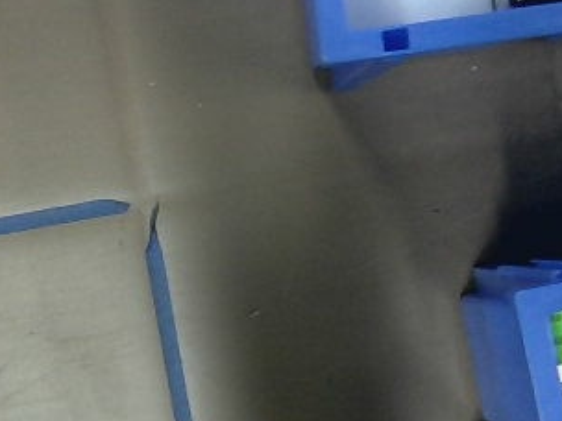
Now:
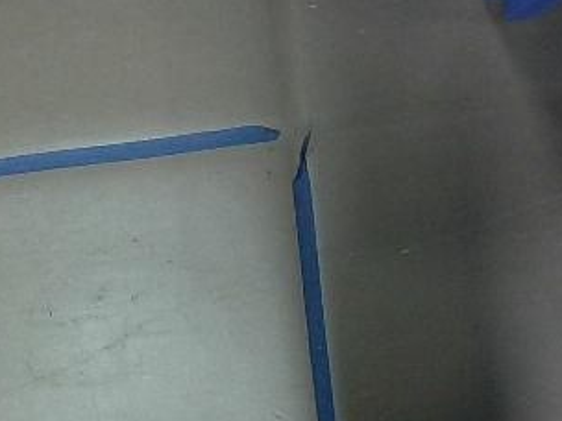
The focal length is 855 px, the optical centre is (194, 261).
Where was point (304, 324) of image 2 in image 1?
[165, 387]
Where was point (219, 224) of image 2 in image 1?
[77, 295]
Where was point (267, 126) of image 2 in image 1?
[117, 199]
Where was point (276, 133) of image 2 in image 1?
[126, 206]
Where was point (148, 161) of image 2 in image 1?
[4, 238]
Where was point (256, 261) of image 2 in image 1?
[115, 329]
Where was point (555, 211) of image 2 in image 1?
[393, 267]
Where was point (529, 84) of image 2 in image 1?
[362, 148]
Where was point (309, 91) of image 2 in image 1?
[155, 163]
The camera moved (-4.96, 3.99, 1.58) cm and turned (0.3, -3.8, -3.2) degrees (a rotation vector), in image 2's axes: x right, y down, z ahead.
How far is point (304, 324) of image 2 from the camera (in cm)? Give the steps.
In image 1: (165, 387)
Lens distortion: small
Without the rotation = (165, 387) rotated by (-0.3, 3.8, 3.2) degrees = (215, 391)
Shift in x = 215 − 304 = -89 px
Pixels from centre = 215 − 194 = 21 px
Depth = (focal length × move right − pixels from centre × move ahead) ÷ shift = (855 × (-4.96) − 21 × 1.58) ÷ (-89) = (-4240.8 − 33.18) ÷ (-89) = -4273.98 ÷ (-89) = 48.0 cm
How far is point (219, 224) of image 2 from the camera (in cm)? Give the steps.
In image 1: (77, 295)
Lens distortion: small
Without the rotation = (77, 295) rotated by (-0.3, 3.8, 3.2) degrees = (132, 294)
Shift in x = 132 − 219 = -87 px
Pixels from centre = 132 − 194 = -62 px
Depth = (focal length × move right − pixels from centre × move ahead) ÷ shift = (855 × (-4.96) − (-62) × 1.58) ÷ (-87) = (-4240.8 − (-97.96)) ÷ (-87) = -4142.84 ÷ (-87) = 47.6 cm
